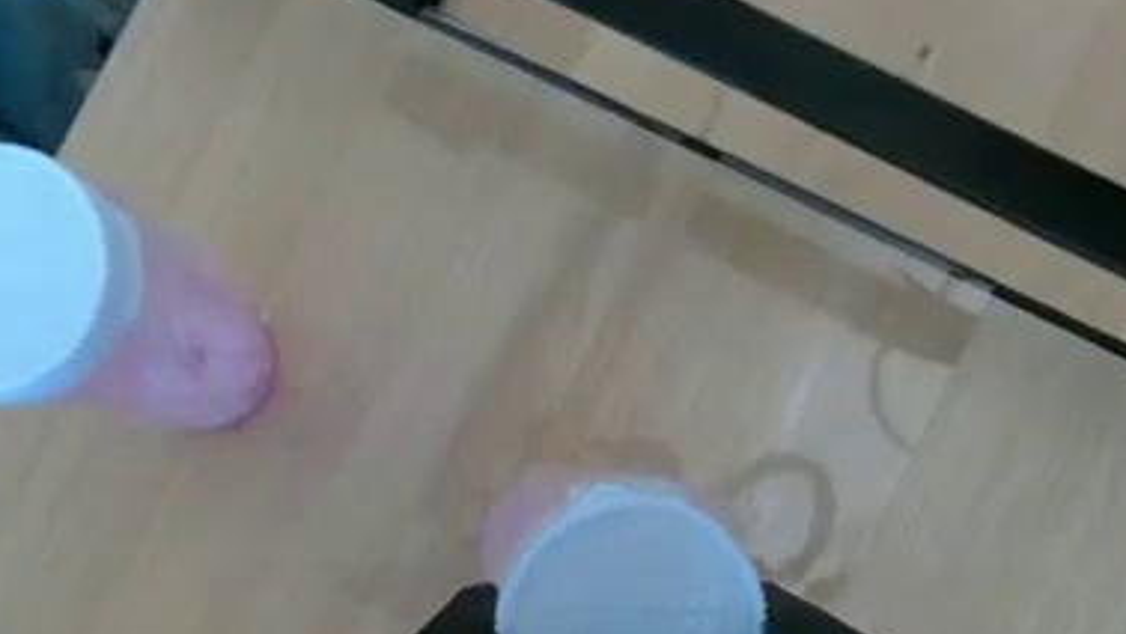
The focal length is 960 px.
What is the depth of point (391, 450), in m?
0.154
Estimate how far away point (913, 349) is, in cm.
14.9
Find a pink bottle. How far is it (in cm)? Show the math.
Position in the image: (630, 626)
Endpoints: (495, 633), (764, 602)
Span in pixels = sqrt((764 - 495)^2 + (633 - 602)^2) = 271 px
Real span: about 2.5 cm
Depth = focal length * real span / span in pixels = 960 * 2.5 / 271 = 8.9 cm
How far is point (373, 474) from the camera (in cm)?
15.3
